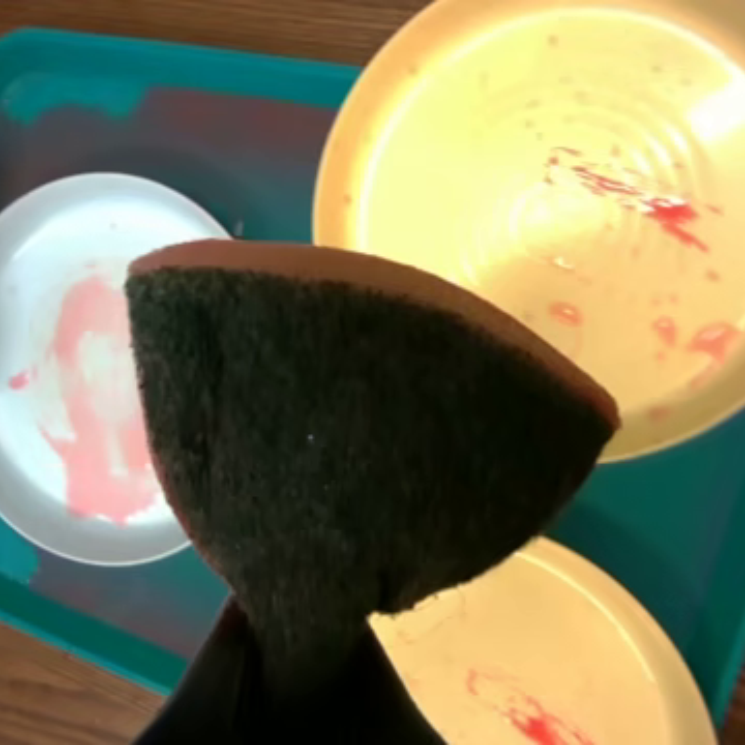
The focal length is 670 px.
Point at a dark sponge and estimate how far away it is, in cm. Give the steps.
Position in the image: (336, 435)
Opposite edges: (264, 245), (466, 578)
Size in the image = sqrt((466 - 264)**2 + (578 - 245)**2) = 389 px
True size ~ 4.4 cm
Distance from the camera = focal length * true size / size in the image = 670 * 4.4 / 389 = 7.6 cm
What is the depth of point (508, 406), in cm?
7.2
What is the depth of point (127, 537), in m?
0.339
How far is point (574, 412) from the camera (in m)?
0.073
